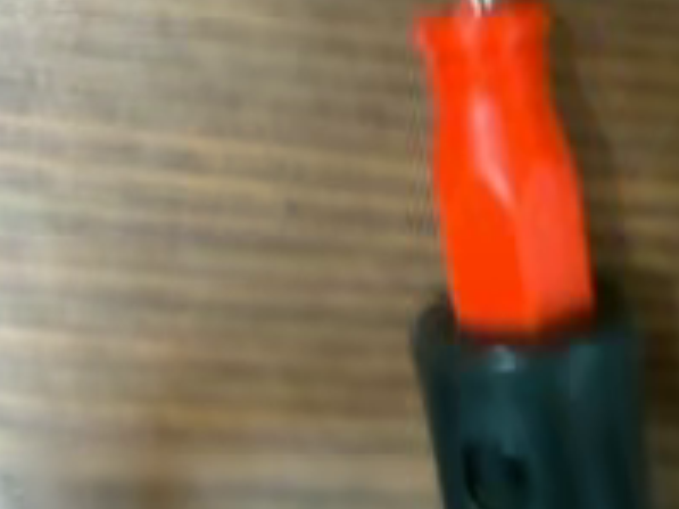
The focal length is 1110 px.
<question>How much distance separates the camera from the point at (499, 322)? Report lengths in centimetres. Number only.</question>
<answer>8.4</answer>
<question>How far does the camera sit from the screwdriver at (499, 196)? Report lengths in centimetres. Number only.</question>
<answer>8.2</answer>
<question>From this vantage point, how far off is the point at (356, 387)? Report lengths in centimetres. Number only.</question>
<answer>10.2</answer>
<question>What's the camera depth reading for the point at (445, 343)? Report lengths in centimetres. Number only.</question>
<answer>8.5</answer>
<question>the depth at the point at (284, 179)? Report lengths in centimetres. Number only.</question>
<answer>9.6</answer>
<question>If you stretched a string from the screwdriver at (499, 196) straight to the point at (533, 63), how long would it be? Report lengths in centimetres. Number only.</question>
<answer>1.0</answer>
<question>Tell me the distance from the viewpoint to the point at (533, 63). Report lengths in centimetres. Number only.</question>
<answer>8.2</answer>
